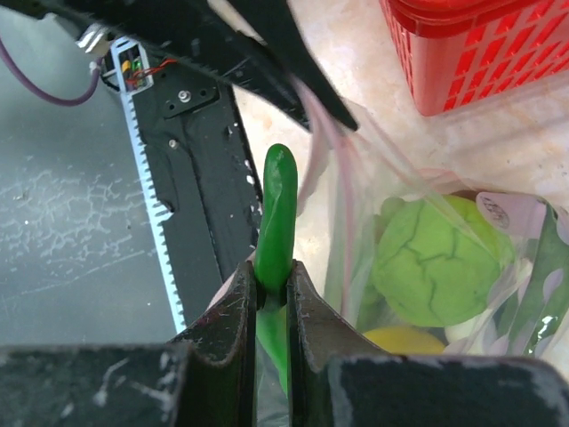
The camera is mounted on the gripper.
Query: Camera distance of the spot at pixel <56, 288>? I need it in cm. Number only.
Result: 45.2
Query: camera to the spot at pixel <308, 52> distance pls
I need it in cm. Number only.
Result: 11.0
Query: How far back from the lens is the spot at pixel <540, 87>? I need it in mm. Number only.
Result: 338
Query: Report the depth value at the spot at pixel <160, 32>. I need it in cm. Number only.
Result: 8.9
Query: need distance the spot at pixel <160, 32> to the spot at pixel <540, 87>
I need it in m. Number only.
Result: 0.364
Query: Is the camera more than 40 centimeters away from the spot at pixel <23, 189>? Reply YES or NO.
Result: YES
